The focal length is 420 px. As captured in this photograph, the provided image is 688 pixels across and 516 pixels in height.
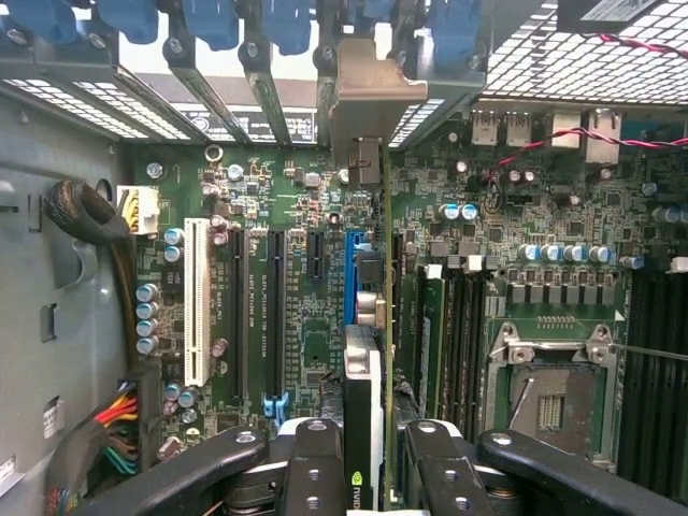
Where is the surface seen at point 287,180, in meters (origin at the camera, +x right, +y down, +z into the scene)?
(-0.029, -0.044, 0.224)

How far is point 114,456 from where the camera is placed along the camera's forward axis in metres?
0.192

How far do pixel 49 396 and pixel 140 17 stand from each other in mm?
146

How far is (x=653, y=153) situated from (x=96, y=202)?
0.931 ft

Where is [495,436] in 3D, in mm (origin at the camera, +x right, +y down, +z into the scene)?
(38, 43, 104)

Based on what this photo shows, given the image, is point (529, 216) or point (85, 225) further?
point (529, 216)

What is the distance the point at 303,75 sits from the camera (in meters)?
0.122

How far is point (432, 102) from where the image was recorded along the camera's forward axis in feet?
0.445

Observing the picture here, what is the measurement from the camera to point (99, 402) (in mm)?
202

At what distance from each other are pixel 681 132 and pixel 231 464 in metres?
0.259

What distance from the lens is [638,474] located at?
245 mm

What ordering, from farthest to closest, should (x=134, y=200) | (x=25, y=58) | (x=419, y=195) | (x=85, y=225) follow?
1. (x=419, y=195)
2. (x=134, y=200)
3. (x=85, y=225)
4. (x=25, y=58)

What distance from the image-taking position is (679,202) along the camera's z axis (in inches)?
9.34

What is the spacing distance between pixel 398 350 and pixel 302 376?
2.14 inches

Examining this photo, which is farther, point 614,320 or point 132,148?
point 614,320

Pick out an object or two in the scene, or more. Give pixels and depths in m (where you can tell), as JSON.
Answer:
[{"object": "motherboard", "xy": [290, 313], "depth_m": 0.229}, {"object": "graphics card", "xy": [364, 398]}, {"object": "blue latches", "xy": [209, 22], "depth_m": 0.103}]

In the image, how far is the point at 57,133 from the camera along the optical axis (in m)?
0.166

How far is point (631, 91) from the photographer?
0.179 metres
